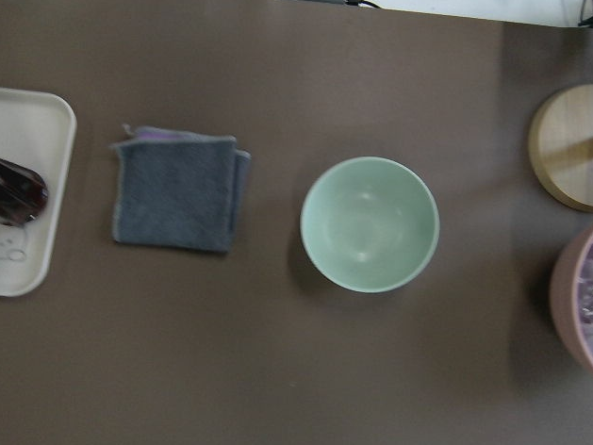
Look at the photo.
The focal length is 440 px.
> Checking: how far is pixel (294, 222) from my camera right now in centimetres?
48.1 centimetres
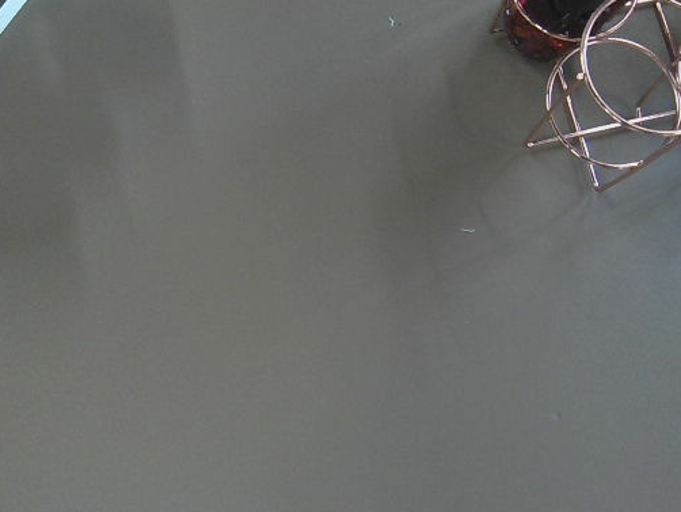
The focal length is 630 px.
> Checking: how far is pixel (289, 18) from my camera right now in centimetres?
46.7 centimetres
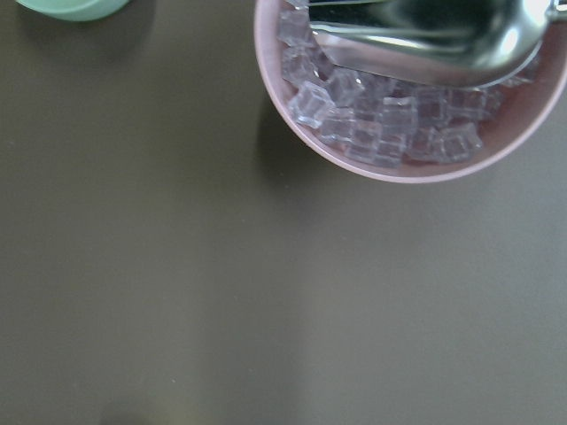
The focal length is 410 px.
> Checking: how far is pixel (391, 276) from my camera right now in centimetres?
35.5 centimetres
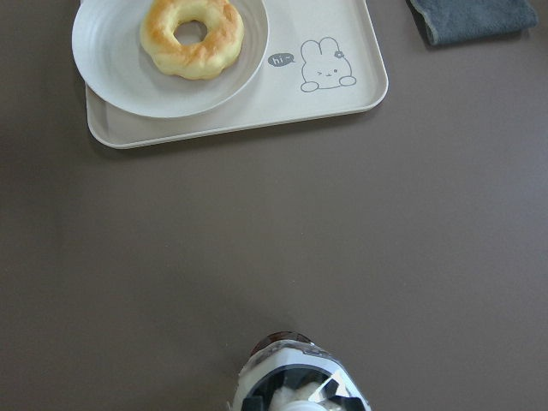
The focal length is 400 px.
> Checking: how far is pixel (100, 294) from my camera right now in centimetres?
36.2 centimetres
